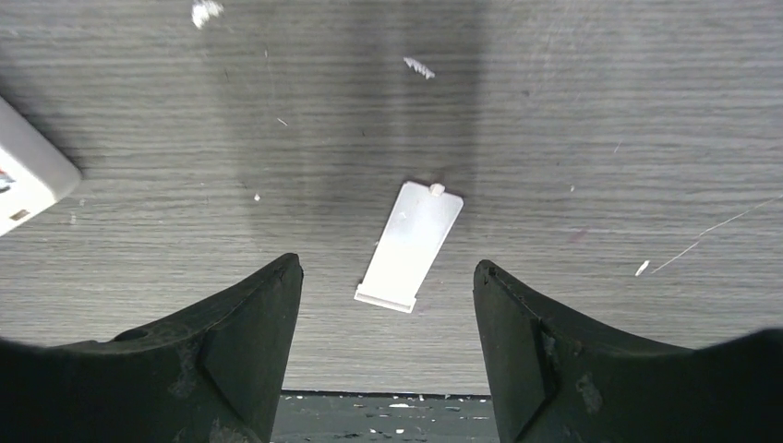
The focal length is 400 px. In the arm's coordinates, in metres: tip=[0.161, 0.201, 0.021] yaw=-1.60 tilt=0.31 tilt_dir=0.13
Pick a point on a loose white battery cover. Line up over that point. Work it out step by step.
Loose white battery cover: pixel (411, 244)
Where the gripper would land: (388, 243)
Error right in the image ≈ 0.009 m
Error up in the image ≈ 0.000 m
Image right, in the arm's axes = (cos(yaw), sin(yaw)) = (cos(-1.60), sin(-1.60)) = (-0.029, -1.000)
Image up, in the arm's axes = (-sin(yaw), cos(yaw)) = (1.000, -0.029)
Move = error right · image right + error up · image up = 0.009 · (-0.029, -1.000) + 0.000 · (1.000, -0.029) = (0.000, -0.009) m
Goal = tip + move = (0.161, 0.201) + (0.000, -0.009) = (0.161, 0.192) m
Distance to move = √(0.000² + (-0.009)²) = 0.009 m
Lined up already (within 0.02 m)? 0.009 < 0.02, so yes
